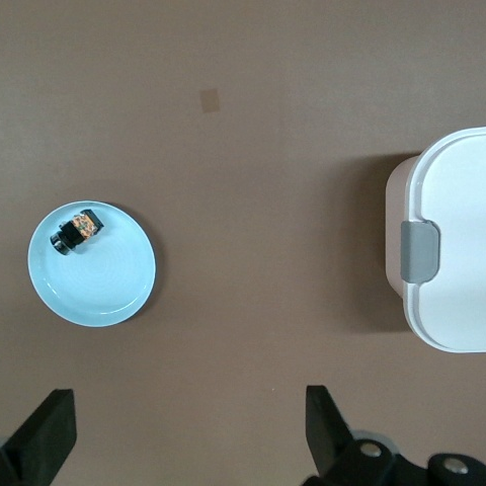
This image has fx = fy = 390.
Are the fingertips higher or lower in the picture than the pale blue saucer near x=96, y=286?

Lower

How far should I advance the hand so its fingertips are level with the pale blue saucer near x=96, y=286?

409 mm

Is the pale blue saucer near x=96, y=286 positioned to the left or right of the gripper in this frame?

Left

